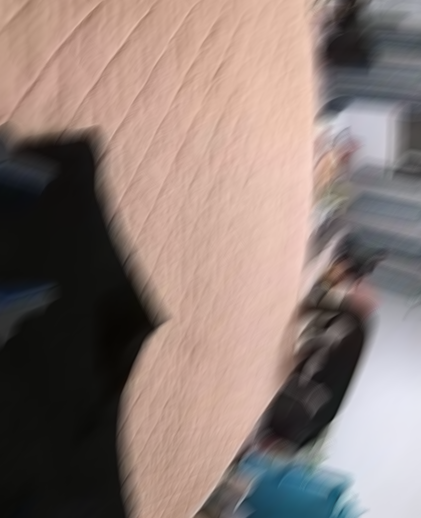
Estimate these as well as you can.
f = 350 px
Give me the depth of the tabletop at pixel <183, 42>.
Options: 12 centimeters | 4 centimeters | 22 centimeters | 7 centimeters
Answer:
22 centimeters
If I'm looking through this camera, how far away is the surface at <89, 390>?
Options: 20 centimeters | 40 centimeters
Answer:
20 centimeters
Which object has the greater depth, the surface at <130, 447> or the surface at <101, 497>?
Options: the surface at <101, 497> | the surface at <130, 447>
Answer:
the surface at <130, 447>
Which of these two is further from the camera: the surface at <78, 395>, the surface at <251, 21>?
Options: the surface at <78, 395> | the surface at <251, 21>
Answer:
the surface at <251, 21>
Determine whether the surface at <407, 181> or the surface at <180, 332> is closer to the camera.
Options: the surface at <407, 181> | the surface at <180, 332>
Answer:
the surface at <180, 332>
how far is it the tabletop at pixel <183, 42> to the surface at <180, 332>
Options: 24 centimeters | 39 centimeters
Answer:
24 centimeters
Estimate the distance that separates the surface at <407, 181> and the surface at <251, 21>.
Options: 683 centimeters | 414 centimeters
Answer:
414 centimeters
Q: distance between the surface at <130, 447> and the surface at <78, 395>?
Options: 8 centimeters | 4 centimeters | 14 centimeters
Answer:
14 centimeters
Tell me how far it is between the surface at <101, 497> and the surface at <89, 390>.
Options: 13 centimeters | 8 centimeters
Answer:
13 centimeters
